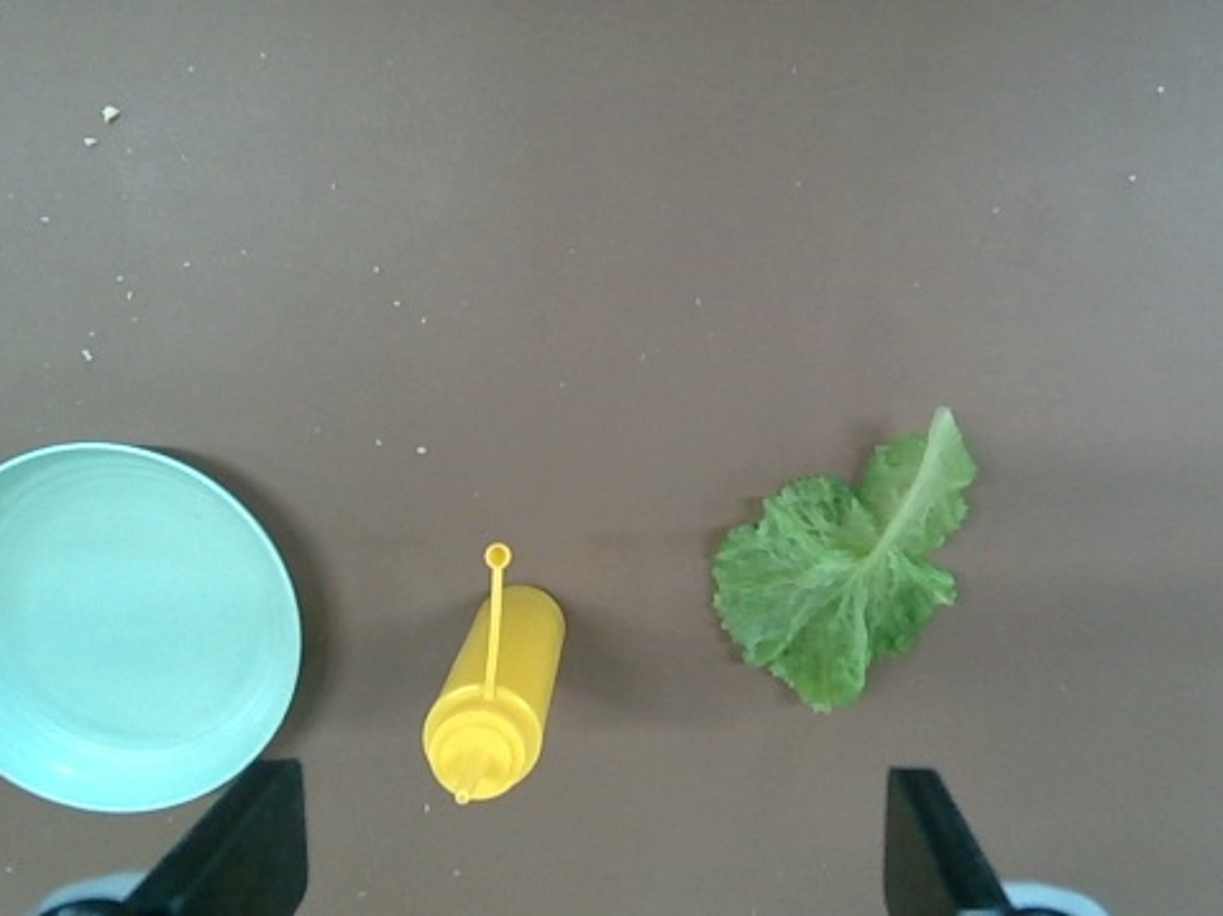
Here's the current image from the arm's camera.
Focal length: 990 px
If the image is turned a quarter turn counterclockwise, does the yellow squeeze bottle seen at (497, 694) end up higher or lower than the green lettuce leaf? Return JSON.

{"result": "lower"}

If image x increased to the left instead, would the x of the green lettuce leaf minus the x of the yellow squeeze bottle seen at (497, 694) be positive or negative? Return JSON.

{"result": "negative"}

